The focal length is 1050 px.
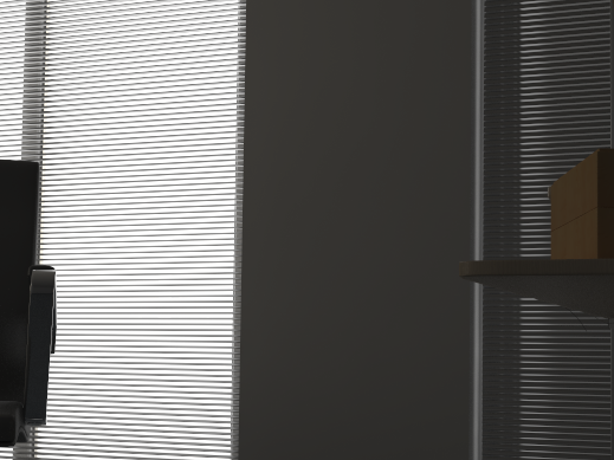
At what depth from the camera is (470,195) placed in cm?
333

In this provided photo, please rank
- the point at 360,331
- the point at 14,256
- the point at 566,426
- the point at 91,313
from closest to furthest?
1. the point at 14,256
2. the point at 566,426
3. the point at 360,331
4. the point at 91,313

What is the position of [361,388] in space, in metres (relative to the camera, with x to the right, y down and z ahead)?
(0.18, 0.52, 3.40)

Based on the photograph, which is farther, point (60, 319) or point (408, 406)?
point (60, 319)

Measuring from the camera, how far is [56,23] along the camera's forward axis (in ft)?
13.5

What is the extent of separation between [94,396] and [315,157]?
1.20 meters

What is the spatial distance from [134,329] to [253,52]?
107 centimetres

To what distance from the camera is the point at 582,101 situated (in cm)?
329

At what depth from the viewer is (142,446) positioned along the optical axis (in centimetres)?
376

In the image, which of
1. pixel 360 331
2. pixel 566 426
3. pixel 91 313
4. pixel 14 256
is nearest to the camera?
pixel 14 256

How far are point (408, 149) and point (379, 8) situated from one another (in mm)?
488

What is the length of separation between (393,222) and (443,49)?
585mm

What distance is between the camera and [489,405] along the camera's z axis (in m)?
3.30

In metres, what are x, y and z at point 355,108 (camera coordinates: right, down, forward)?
(0.16, -0.40, 3.51)

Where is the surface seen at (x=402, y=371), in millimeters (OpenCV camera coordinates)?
(309, 457, 3348)

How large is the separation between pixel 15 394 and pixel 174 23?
6.73 ft

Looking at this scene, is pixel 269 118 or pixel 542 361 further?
pixel 269 118

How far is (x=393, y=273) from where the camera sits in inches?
134

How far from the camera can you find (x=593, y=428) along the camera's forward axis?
3.17 metres

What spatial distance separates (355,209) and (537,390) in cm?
84

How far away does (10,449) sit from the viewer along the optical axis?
4.11 meters

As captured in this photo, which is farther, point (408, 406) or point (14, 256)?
point (408, 406)

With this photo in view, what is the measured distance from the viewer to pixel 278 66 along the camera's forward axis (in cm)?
364
